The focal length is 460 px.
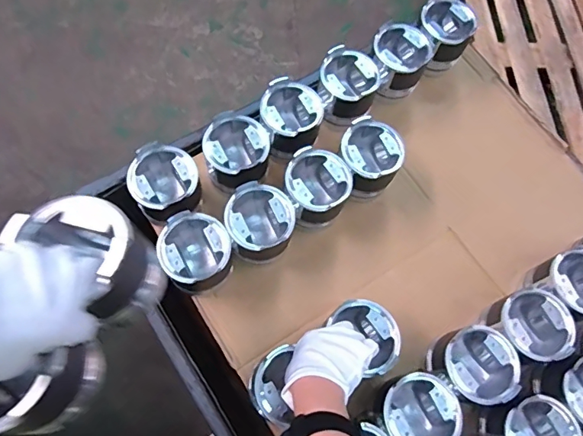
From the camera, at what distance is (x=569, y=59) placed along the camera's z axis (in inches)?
62.44

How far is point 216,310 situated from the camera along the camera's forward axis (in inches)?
26.76

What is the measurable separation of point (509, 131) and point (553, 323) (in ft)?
1.239

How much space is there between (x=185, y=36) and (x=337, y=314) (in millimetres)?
1435

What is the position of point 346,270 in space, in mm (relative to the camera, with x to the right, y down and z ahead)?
(87, 83, 726)

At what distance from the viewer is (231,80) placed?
5.479 feet

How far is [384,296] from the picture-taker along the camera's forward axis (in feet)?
2.344

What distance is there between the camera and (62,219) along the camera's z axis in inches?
15.81

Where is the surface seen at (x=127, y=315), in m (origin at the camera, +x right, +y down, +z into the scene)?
(-0.154, 0.091, 0.430)

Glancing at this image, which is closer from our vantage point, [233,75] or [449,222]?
[449,222]

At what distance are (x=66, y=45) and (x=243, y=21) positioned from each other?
25.49 inches

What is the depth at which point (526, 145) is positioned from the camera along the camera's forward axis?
2.755ft

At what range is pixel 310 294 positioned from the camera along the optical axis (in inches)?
27.68

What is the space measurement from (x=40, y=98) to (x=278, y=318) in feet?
4.502

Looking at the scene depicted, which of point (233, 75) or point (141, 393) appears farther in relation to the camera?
point (233, 75)

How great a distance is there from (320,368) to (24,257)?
0.323 m

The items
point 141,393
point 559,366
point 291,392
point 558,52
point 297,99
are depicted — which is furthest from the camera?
point 558,52

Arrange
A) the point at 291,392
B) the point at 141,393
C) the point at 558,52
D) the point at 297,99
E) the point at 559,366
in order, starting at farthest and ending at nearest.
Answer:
the point at 558,52, the point at 141,393, the point at 297,99, the point at 559,366, the point at 291,392

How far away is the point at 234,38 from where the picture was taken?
1.692m

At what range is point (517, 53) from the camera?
1.596 meters

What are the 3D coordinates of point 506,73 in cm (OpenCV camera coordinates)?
(72.4, -48.8, 154.8)

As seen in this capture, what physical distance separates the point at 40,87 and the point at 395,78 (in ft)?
4.465
